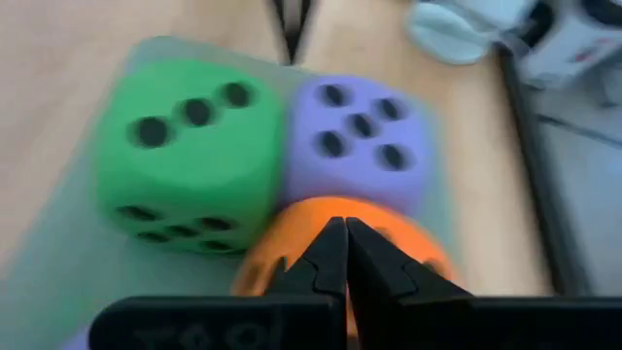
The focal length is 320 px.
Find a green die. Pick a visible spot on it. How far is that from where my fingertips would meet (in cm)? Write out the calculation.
Where the fingertips would meet: at (342, 231), depth ≈ 10.9 cm
Green die: at (189, 132), depth ≈ 13.4 cm
Ahead = object depth − fingertip depth = 13.4 − 10.9 = 2.5 cm
Right of the fingertips ≈ -6.3 cm
Down from the fingertips ≈ -3.8 cm
Straight-line distance = √(ahead² + right² + down²) = √(2.5² + (-6.3)² + (-3.8)²) = 7.8 cm
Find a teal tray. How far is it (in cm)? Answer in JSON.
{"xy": [81, 266], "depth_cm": 17.2}
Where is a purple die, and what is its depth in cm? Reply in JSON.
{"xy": [360, 149], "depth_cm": 15.4}
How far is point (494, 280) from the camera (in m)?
0.231
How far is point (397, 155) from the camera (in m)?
0.161
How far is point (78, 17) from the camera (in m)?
0.258
